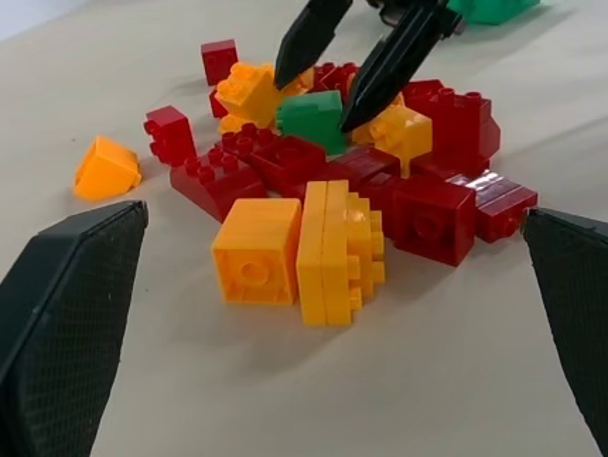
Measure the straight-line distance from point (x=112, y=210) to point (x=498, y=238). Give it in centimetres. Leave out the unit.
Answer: 19.5
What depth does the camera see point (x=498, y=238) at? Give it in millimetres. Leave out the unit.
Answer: 248
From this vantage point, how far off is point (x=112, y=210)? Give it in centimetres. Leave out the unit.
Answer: 9.4
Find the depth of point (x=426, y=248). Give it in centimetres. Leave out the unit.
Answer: 24.4
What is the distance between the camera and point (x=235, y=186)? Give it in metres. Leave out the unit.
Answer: 0.290
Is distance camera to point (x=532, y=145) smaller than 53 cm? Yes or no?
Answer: yes
